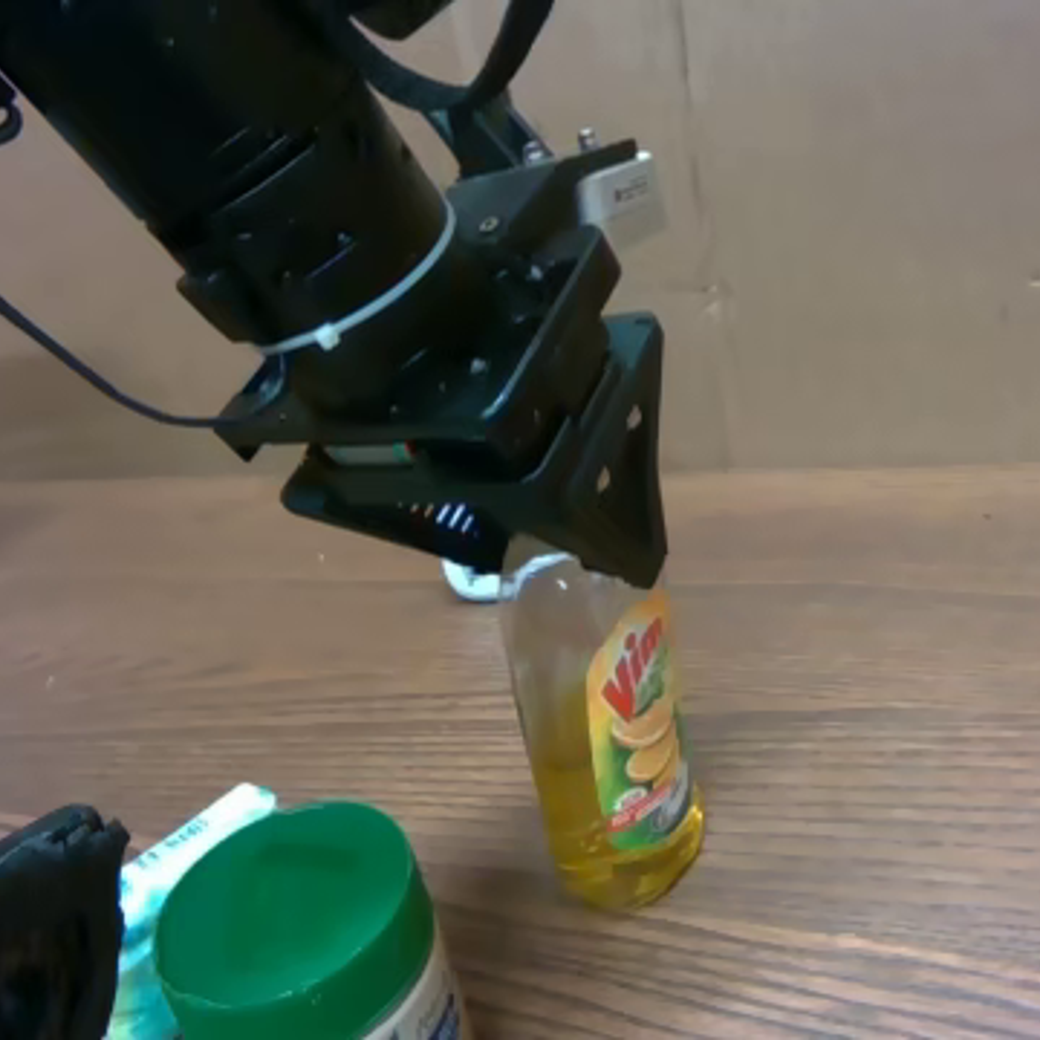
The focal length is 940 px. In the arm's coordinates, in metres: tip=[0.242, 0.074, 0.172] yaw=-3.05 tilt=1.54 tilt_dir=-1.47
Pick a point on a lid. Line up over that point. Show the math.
Lid: pixel (293, 934)
Where the gripper would land: below the picture
Error right in the picture ≈ -0.094 m
Error up in the picture ≈ 0.087 m
Picture right, in the arm's axes = (cos(yaw), sin(yaw)) = (cos(-3.05), sin(-3.05)) = (-0.996, -0.091)
Picture up, in the arm's axes = (-sin(yaw), cos(yaw)) = (0.091, -0.996)
Move = error right * picture right + error up * picture up = -0.094 * (-0.996, -0.091) + 0.087 * (0.091, -0.996) = (0.102, -0.078) m
New position = tip + move = (0.242, 0.074) + (0.102, -0.078) = (0.344, -0.004) m
Distance to move = sqrt(0.102^2 + (-0.078)^2) = 0.128 m
Lined up before the move (within 0.02 m)? 0.128 >= 0.02, so no
